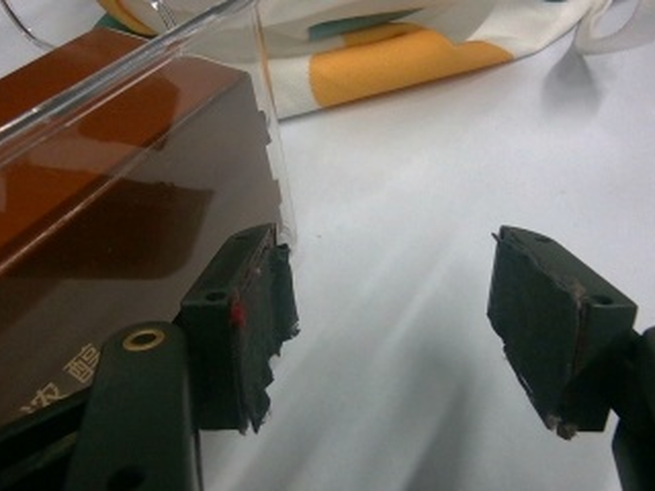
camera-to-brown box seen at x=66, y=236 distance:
7.6cm
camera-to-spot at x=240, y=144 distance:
10.3cm
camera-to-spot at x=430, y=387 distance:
11.2cm
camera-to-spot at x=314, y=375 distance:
11.7cm
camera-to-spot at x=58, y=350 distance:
8.2cm
